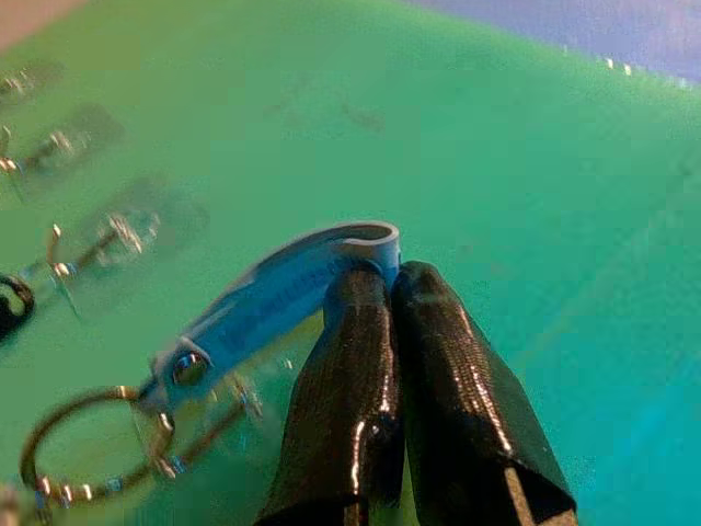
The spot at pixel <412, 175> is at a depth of 5.5 inches.
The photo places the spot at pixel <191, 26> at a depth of 10.3 inches.
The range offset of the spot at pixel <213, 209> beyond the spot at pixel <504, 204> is 1.3 inches.
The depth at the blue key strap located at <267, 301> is 4.2 inches.
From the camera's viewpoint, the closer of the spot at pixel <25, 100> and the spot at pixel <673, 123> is the spot at pixel <673, 123>.
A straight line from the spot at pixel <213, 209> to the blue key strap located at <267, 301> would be 2.5 inches long.
